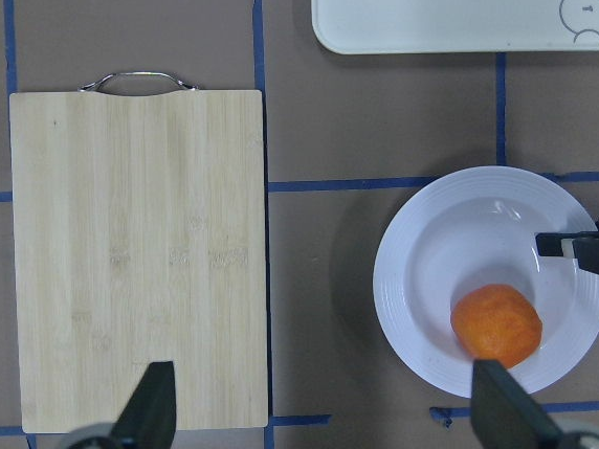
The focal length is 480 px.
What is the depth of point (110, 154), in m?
0.465
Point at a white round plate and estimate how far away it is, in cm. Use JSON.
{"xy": [461, 237], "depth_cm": 48.1}
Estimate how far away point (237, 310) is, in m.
0.476
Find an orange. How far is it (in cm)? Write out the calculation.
Location: (495, 323)
Edge pixels: (464, 347), (530, 303)
Size in pixels = sqrt((530 - 464)**2 + (347 - 303)**2) = 79 px
Actual size ~ 7.3 cm
Distance = focal length * actual size / size in pixels = 480 * 7.3 / 79 = 44.4 cm
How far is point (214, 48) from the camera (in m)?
0.470
